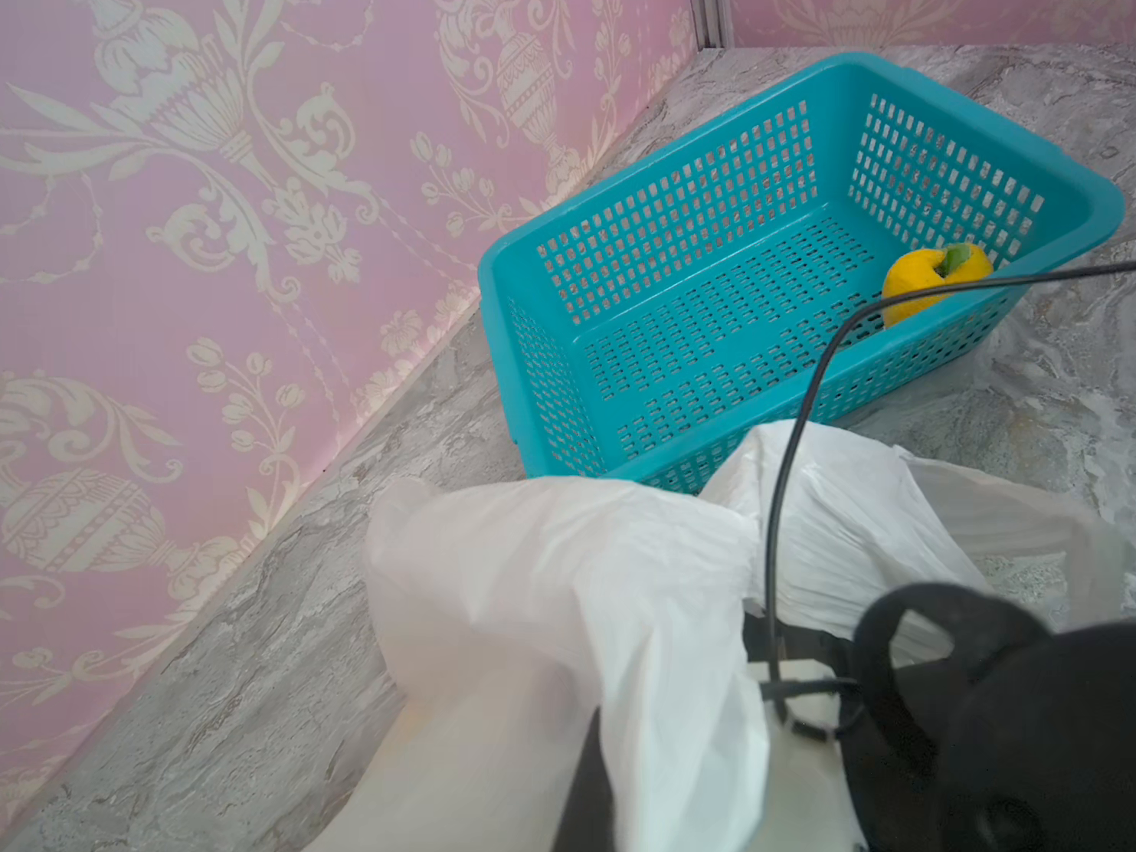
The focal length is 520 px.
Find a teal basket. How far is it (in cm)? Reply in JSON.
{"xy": [667, 301], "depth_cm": 48.5}
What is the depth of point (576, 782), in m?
0.070
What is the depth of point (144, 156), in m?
0.364
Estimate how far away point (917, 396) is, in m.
0.363
